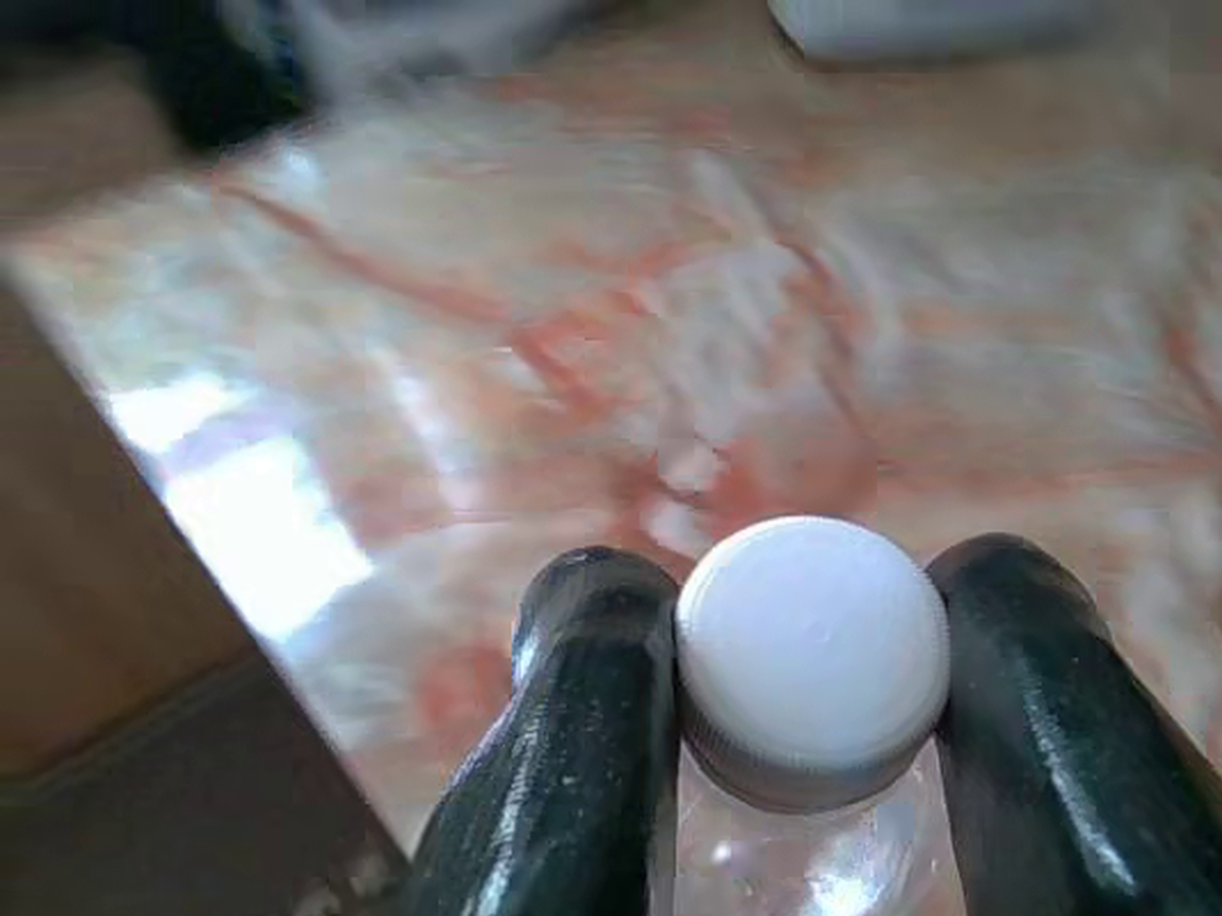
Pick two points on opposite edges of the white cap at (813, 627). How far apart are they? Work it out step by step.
Physical size ≈ 3.1 cm
Opposite edges: (813, 517), (813, 809)
Apparent size = 809 - 517 = 292 px
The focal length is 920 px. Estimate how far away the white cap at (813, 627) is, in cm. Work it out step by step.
Distance = focal length · physical size / apparent size = 920 · 3.1 / 292 = 9.8 cm
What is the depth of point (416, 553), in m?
0.372
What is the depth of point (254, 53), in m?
0.916
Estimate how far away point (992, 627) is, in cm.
8.4
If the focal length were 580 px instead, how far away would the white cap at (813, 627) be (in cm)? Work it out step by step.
Distance = focal length · physical size / apparent size = 580 · 3.1 / 292 = 6.2 cm
